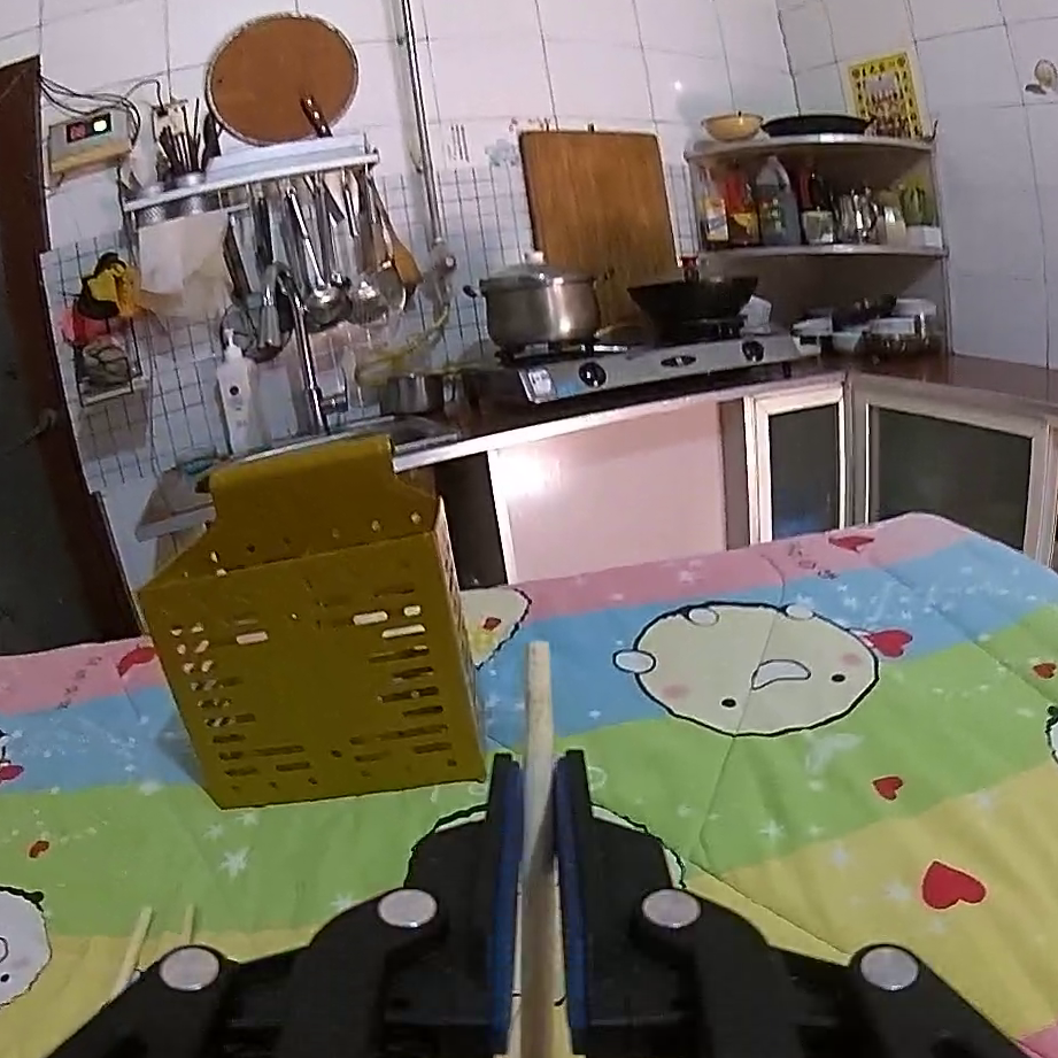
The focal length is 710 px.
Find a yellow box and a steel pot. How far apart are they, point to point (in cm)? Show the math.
Yellow box: at (310, 638), depth: about 31.8 cm
Steel pot: at (533, 301), depth: about 136.4 cm
Gap in the image plane: about 61.3 cm
Depth gap = 136.4 - 31.8 = 104.6 cm
Total distance = sqrt(gap in the image plane^2 + depth gap^2) = sqrt(61.3^2 + 104.6^2) = 121.2 cm
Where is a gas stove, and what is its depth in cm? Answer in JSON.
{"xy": [591, 369], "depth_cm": 132.9}
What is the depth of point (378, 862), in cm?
29.6
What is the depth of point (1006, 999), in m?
0.171
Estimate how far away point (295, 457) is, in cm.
36.7
